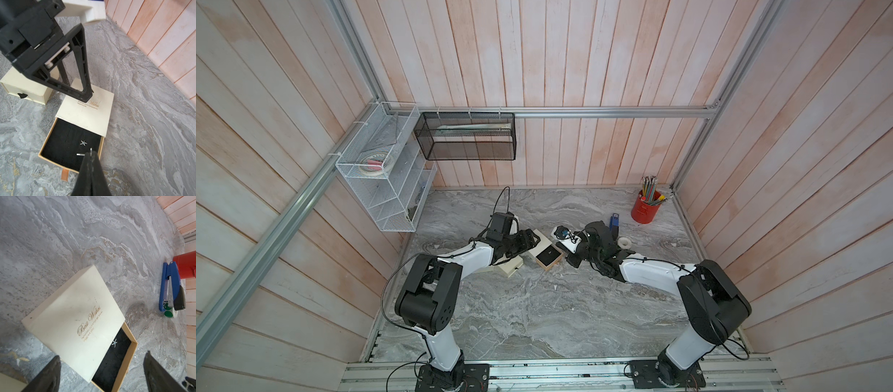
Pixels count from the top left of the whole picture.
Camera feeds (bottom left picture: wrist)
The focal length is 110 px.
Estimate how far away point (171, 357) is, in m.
0.40
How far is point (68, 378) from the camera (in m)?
0.14
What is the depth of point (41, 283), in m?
0.13
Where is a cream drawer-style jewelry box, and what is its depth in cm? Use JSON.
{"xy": [74, 318], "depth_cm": 11.4}
